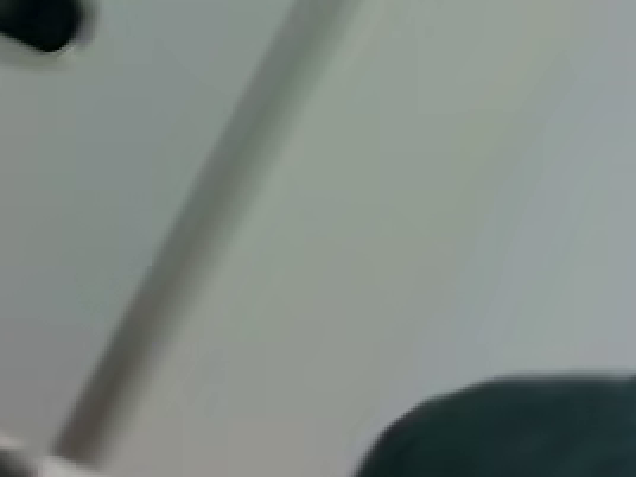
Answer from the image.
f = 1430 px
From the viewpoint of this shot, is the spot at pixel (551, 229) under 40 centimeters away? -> nope
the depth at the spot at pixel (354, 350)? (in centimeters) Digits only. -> 94.3
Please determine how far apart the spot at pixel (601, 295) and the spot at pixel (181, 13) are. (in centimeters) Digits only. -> 47.9
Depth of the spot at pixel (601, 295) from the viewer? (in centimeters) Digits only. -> 76.6
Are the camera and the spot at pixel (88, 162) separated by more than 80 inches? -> nope
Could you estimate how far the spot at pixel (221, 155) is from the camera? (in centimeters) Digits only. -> 115.2
